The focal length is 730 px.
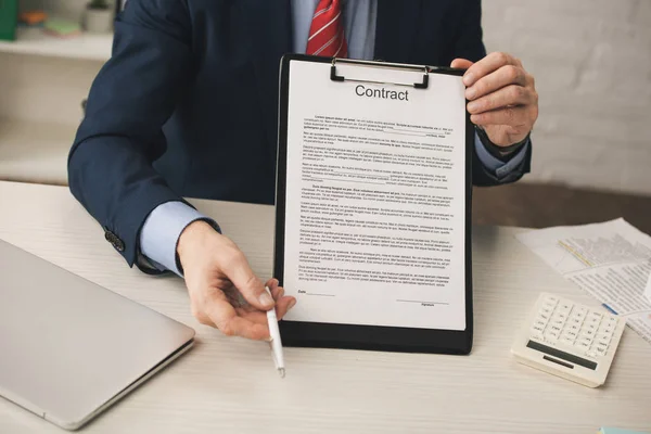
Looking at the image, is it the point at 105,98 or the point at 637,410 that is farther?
the point at 105,98

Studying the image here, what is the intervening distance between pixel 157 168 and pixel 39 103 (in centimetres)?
99

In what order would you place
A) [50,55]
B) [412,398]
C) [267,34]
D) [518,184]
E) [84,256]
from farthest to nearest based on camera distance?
[518,184] → [50,55] → [267,34] → [84,256] → [412,398]

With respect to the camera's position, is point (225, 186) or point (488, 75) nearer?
point (488, 75)

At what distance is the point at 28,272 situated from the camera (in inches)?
36.9

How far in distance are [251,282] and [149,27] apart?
614mm

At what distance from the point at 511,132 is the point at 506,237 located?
198mm

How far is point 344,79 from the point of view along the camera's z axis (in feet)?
3.15

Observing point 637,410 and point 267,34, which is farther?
point 267,34

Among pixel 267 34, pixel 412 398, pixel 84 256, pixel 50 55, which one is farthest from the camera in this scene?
pixel 50 55

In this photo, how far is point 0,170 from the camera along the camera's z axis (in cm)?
201

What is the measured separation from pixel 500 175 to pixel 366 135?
0.43 meters

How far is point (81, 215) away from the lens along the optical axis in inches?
44.6

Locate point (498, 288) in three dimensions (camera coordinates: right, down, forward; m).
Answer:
(0.26, 0.11, 1.09)

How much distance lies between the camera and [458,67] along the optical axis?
990 mm

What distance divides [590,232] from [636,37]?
171 cm

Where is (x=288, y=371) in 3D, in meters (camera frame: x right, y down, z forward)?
(-0.04, 0.18, 0.85)

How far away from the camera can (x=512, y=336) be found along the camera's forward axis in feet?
3.22

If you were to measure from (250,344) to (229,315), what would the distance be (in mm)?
65

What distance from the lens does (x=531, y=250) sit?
1.21m

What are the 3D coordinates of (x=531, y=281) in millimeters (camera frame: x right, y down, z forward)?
(315, 99, 1118)

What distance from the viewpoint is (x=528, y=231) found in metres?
1.27

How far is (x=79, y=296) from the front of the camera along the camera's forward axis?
2.96 ft
